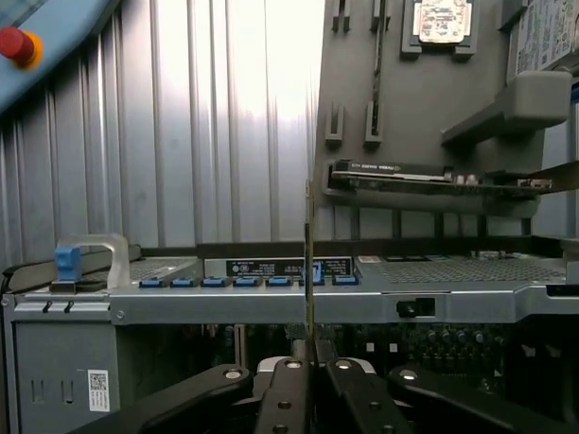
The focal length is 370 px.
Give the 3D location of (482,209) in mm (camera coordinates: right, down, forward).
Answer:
(180, -7, 349)

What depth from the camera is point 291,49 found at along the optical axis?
0.370 meters

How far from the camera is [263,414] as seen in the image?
0.079 m

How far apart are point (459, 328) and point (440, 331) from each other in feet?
0.056

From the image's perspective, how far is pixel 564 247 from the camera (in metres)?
0.292

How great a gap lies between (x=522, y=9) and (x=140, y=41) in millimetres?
356

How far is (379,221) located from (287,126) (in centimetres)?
13.1

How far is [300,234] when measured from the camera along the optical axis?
1.213 ft

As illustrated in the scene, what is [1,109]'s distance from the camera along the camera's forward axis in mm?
359

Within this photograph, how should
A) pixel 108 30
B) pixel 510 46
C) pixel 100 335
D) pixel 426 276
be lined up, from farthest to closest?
pixel 108 30 → pixel 510 46 → pixel 426 276 → pixel 100 335

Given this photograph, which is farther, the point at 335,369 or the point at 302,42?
the point at 302,42

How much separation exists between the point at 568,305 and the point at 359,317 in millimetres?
116

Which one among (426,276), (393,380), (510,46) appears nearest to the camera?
(393,380)

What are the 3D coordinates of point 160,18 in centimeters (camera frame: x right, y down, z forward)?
(-13.3, -20.6, 38.2)

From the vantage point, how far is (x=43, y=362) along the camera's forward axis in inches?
8.75

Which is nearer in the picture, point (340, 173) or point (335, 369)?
point (335, 369)

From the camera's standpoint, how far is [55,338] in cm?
22.0

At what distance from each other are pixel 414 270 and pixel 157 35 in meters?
0.341

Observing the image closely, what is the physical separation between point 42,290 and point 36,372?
49 millimetres

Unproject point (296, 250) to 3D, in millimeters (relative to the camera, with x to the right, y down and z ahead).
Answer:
(7, 32, 355)

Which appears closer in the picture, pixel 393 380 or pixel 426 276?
pixel 393 380

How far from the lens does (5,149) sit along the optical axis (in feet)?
1.303

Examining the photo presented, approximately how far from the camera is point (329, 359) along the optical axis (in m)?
0.117
